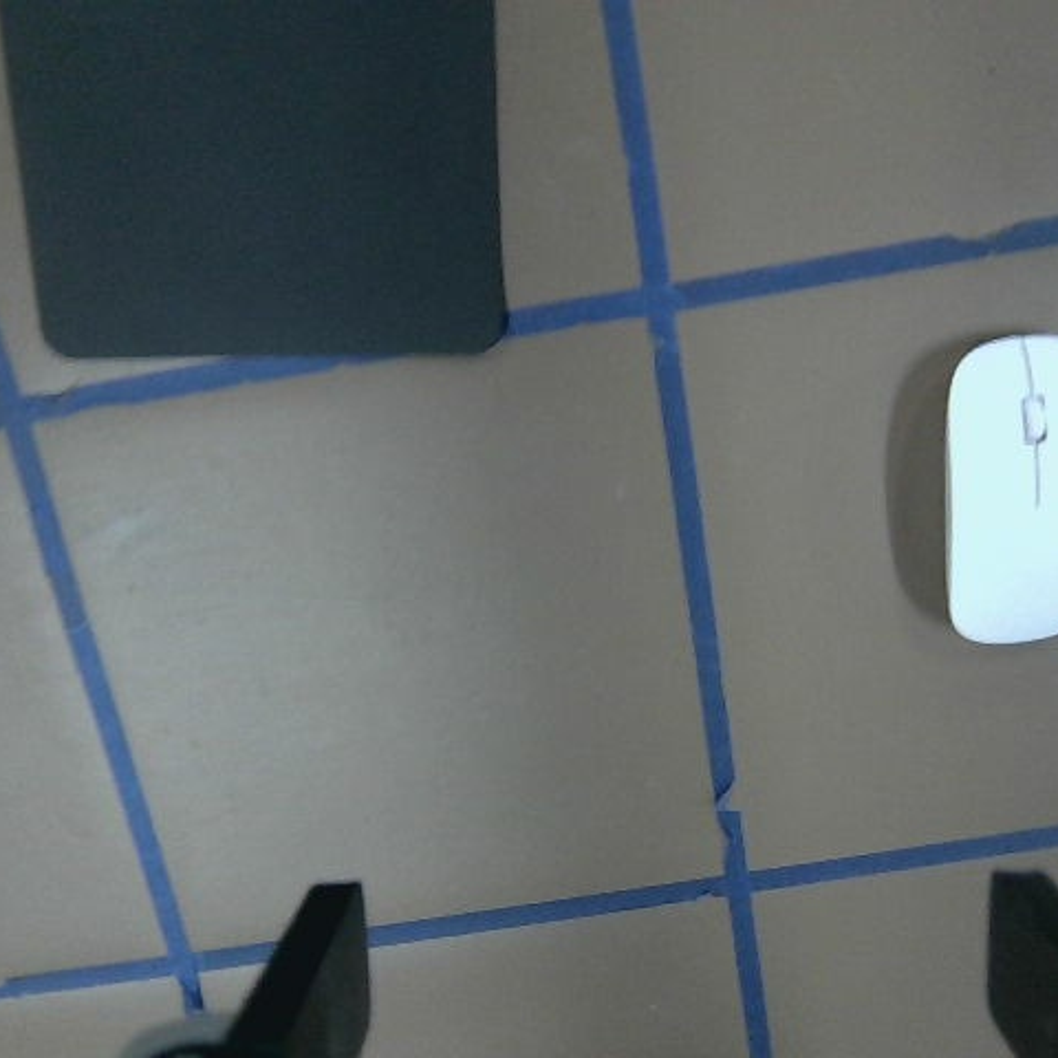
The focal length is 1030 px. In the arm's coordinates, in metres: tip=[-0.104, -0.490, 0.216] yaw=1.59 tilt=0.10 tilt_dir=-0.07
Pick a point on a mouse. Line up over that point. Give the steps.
Mouse: pixel (1028, 494)
Spot straight below the gripper: (633, 549)
Offset right in the picture ≈ 0.136 m
Offset up in the picture ≈ 0.023 m
Picture right, in the arm's axes = (cos(yaw), sin(yaw)) = (cos(1.59), sin(1.59)) = (-0.019, 1.000)
Picture up, in the arm's axes = (-sin(yaw), cos(yaw)) = (-1.000, -0.019)
Move = offset right × picture right + offset up × picture up = 0.136 × (-0.019, 1.000) + 0.023 × (-1.000, -0.019) = (-0.026, 0.136) m
New position = tip + move = (-0.104, -0.490) + (-0.026, 0.136) = (-0.130, -0.354) m
Distance to move = √((-0.026)² + 0.136²) = 0.138 m
Lined up before the move (within 0.02 m)? 0.138 ≥ 0.02, so no
